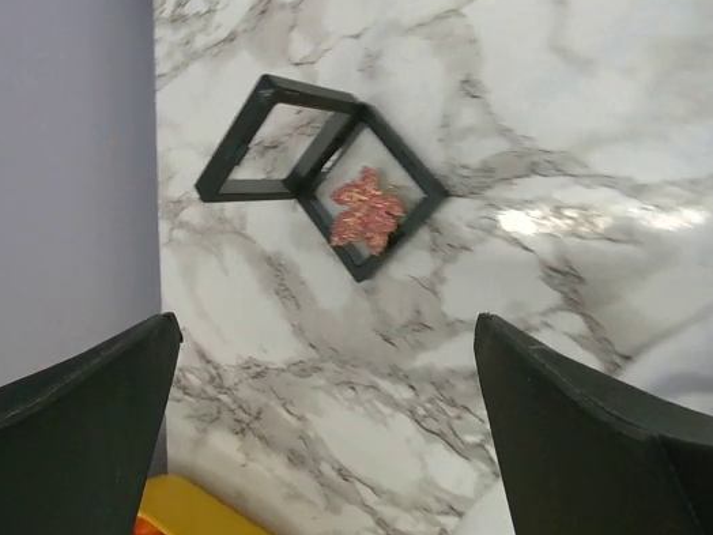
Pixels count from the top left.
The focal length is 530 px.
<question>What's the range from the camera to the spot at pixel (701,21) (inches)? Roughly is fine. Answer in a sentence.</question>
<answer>The estimated depth of the spot at pixel (701,21) from the camera is 8 inches.</answer>
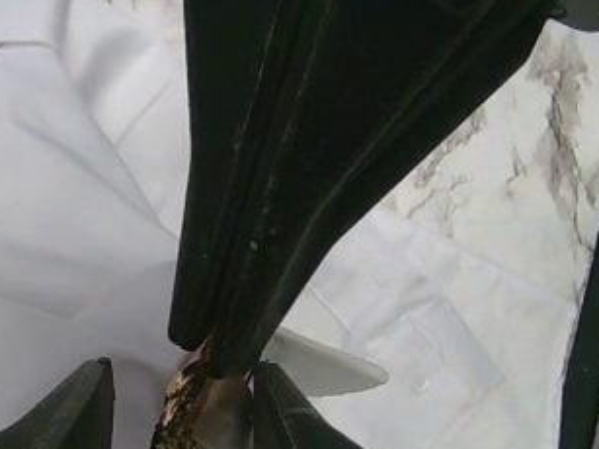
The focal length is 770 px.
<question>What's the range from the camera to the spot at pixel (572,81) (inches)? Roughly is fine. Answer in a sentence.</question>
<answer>The estimated depth of the spot at pixel (572,81) from the camera is 20 inches.</answer>
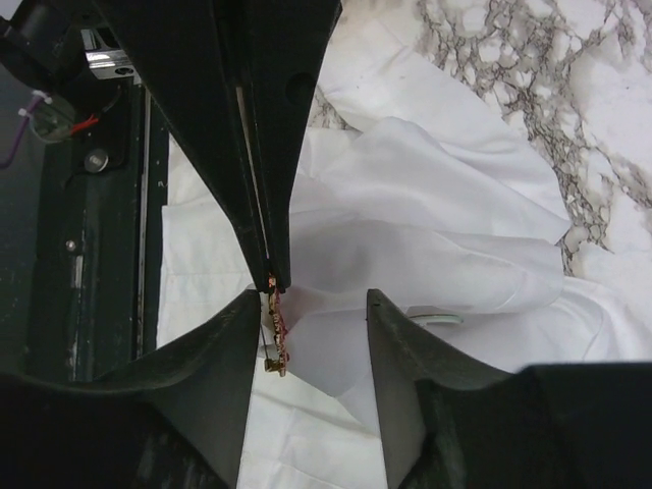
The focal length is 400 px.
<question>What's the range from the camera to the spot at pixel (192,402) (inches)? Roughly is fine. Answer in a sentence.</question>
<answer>The estimated depth of the spot at pixel (192,402) from the camera is 3 inches.</answer>
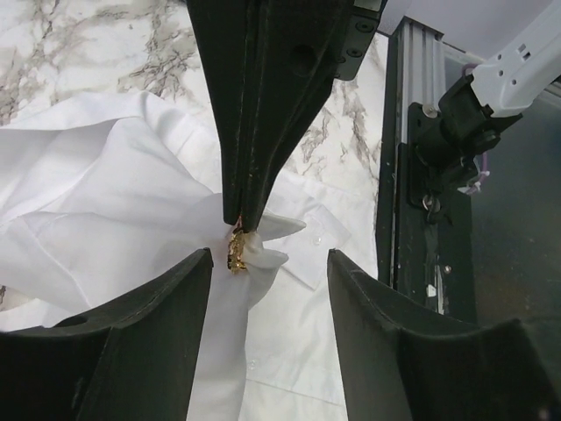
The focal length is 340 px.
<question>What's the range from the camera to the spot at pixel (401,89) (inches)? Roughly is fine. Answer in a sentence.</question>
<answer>The estimated depth of the spot at pixel (401,89) from the camera is 23 inches.</answer>
